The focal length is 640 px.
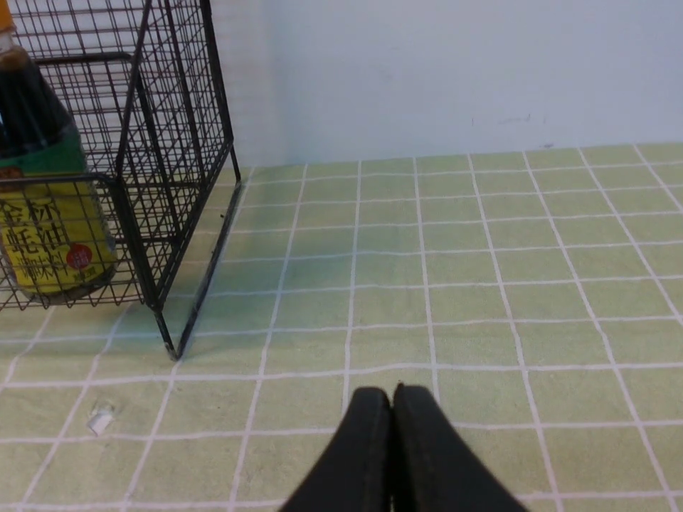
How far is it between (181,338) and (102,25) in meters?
0.29

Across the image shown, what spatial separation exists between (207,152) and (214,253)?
0.278ft

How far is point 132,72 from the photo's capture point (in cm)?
35.0

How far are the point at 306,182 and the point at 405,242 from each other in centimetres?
13.5

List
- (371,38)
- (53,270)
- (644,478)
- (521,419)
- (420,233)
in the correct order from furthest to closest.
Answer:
(371,38) > (420,233) > (53,270) > (521,419) > (644,478)

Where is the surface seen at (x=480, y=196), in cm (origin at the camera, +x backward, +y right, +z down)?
(-51.1, 11.1, -4.7)

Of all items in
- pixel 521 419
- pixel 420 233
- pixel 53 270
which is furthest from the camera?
pixel 420 233

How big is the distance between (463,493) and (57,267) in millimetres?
328

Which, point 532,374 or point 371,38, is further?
point 371,38

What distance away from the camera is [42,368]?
38.7cm

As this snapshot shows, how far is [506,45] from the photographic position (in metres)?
0.53

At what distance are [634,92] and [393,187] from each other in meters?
0.22

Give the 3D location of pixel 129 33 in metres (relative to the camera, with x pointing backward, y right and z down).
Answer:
(-0.535, -0.170, -0.180)

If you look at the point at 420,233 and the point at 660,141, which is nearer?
the point at 420,233

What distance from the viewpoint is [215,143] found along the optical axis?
0.53 m

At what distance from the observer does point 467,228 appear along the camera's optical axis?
0.47m

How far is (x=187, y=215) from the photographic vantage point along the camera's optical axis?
457 millimetres

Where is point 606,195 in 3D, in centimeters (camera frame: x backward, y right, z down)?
(-49.2, 20.5, -4.6)

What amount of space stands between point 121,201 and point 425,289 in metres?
0.19

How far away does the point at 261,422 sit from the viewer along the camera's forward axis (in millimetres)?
335

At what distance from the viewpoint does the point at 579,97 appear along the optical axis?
54.8cm

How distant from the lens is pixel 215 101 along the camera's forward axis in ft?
1.75
